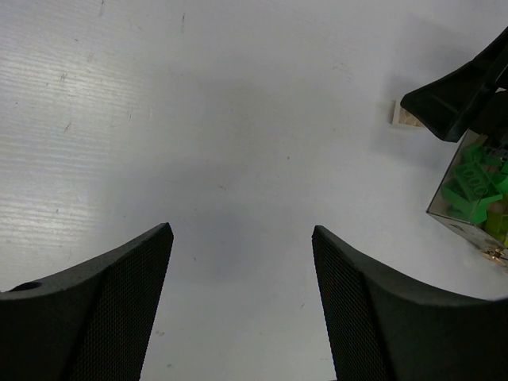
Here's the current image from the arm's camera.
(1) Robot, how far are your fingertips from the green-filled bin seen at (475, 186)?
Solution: 364 millimeters
